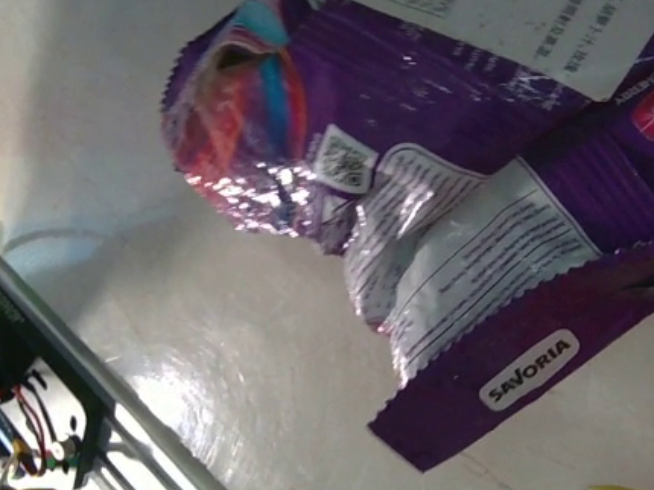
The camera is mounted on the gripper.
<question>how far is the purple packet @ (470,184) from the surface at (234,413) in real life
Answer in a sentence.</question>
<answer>They're about 160 mm apart.</answer>
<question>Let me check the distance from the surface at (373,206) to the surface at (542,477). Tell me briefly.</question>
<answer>Best guess: 96 mm.</answer>
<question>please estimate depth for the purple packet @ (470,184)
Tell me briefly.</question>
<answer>Close to 113 mm.</answer>
